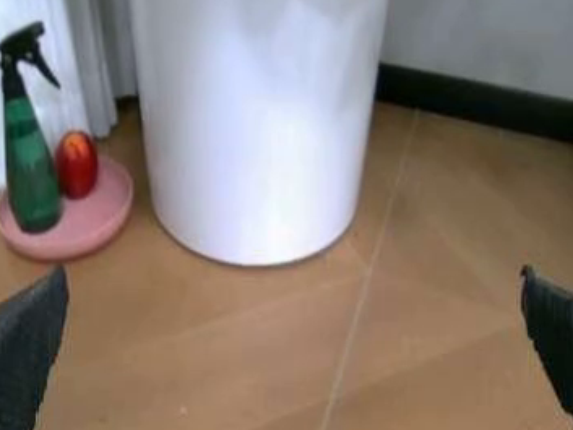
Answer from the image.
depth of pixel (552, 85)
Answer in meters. Around 1.034 meters.
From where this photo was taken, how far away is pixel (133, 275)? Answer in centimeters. Somewhere near 73.1 centimeters.
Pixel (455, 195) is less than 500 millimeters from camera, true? nope
